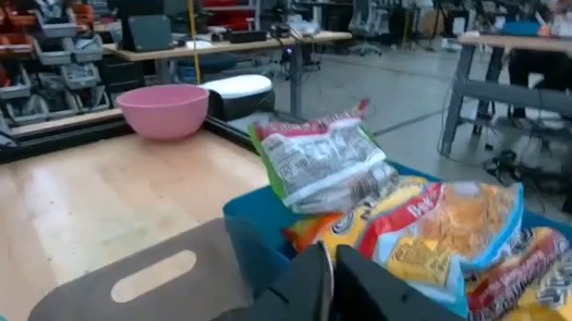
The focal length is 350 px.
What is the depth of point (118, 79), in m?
3.865
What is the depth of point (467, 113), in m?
2.795
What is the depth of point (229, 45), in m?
2.278
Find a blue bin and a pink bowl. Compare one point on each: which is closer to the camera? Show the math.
Blue bin: at (258, 206), depth ≈ 32.2 cm
Pink bowl: at (163, 109), depth ≈ 54.6 cm
Comparison: 32.2 < 54.6
Answer: blue bin
